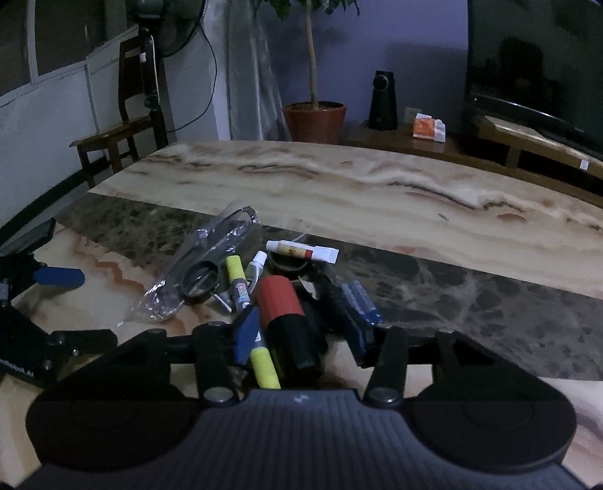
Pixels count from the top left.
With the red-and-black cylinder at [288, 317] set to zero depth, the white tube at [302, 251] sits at 2.5 inches.
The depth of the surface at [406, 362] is 2.8 inches.
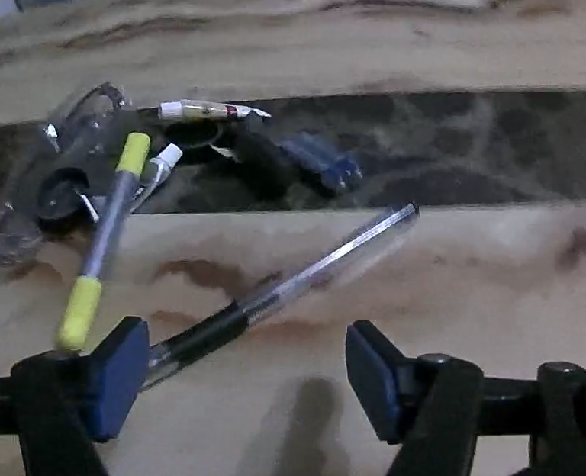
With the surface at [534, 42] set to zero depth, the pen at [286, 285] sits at -4.9 inches.
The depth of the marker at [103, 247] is 9.1 inches.
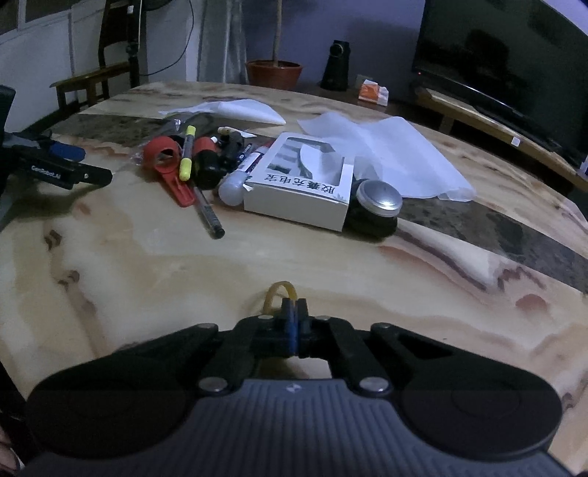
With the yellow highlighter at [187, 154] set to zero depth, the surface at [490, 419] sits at -9.0 inches.
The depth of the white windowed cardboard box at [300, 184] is 8.6 inches.
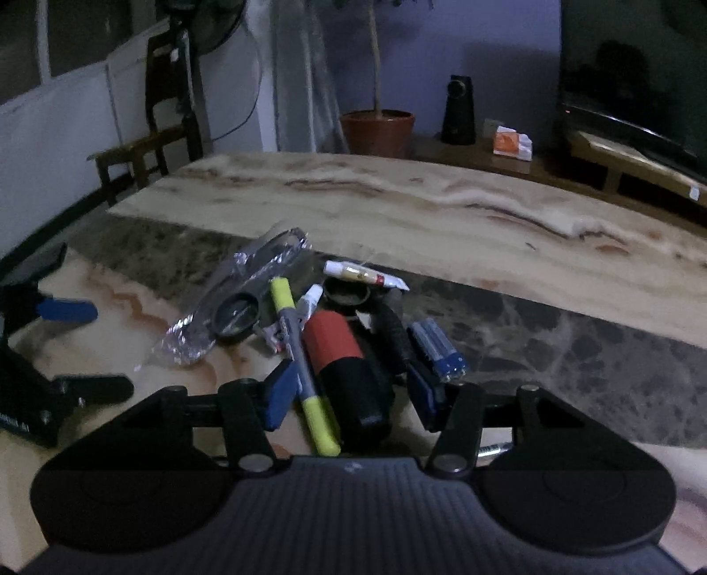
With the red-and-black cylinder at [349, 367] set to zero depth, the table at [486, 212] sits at 7.0 inches.
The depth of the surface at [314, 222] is 12.8 inches.
